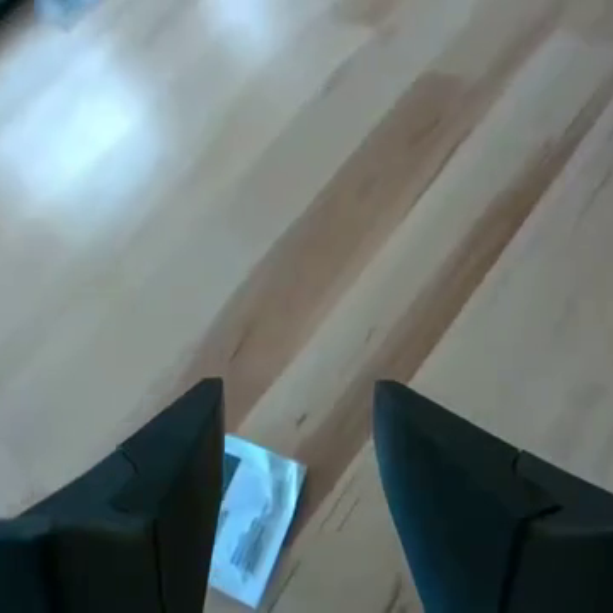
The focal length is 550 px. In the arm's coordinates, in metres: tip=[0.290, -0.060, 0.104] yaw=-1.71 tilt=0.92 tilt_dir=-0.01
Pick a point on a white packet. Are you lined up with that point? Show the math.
White packet: pixel (264, 477)
Going straight down, the gripper lands at: (335, 518)
Offset right in the picture ≈ -0.025 m
Offset up in the picture ≈ 0.016 m
Picture right, in the arm's axes = (cos(yaw), sin(yaw)) = (cos(-1.71), sin(-1.71)) = (-0.139, -0.990)
Picture up, in the arm's axes = (-sin(yaw), cos(yaw)) = (0.990, -0.139)
Move = offset right * picture right + offset up * picture up = -0.025 * (-0.139, -0.990) + 0.016 * (0.990, -0.139) = (0.019, 0.023) m
Target = tip + move = (0.290, -0.060) + (0.019, 0.023) = (0.309, -0.037) m
Distance to move = sqrt(0.019^2 + 0.023^2) = 0.030 m
Lined up (within 0.02 m)? 0.030 >= 0.02, so no
